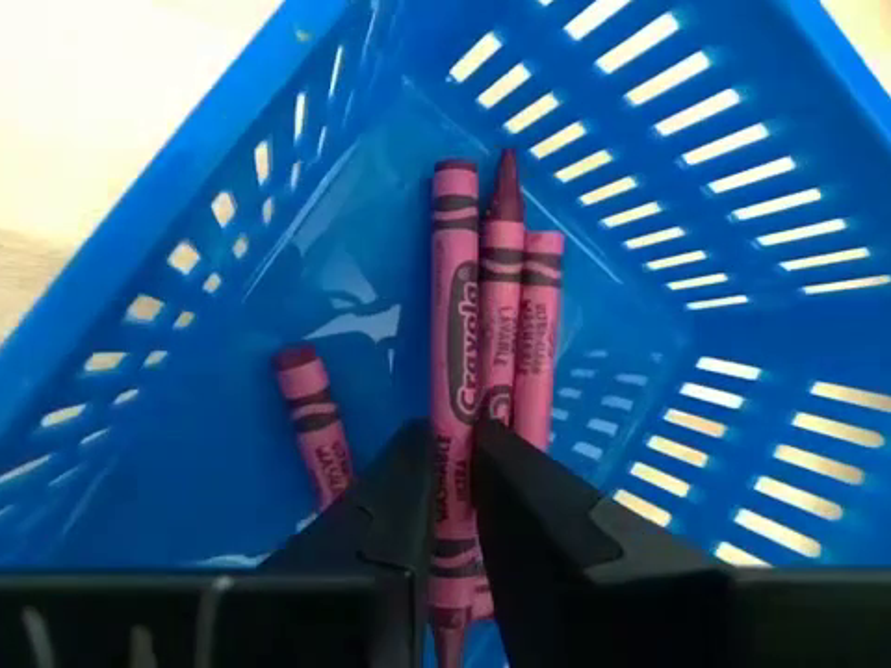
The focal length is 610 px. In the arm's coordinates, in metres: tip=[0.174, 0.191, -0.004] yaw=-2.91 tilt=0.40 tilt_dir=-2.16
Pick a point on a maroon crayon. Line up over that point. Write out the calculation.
Maroon crayon: pixel (457, 295)
Going straight down, the gripper lands at: (440, 426)
Gap right in the picture: about -0.002 m
Gap up in the picture: about 0.026 m
Picture right, in the arm's axes = (cos(yaw), sin(yaw)) = (cos(-2.91), sin(-2.91)) = (-0.973, -0.230)
Picture up, in the arm's axes = (-sin(yaw), cos(yaw)) = (0.230, -0.973)
Move = gap right * picture right + gap up * picture up = -0.002 * (-0.973, -0.230) + 0.026 * (0.230, -0.973) = (0.008, -0.025) m
Goal = tip + move = (0.174, 0.191) + (0.008, -0.025) = (0.182, 0.166) m
Length of the move = sqrt(0.008^2 + (-0.025)^2) = 0.026 m
Lined up before the move (within 0.02 m)? 0.026 >= 0.02, so no
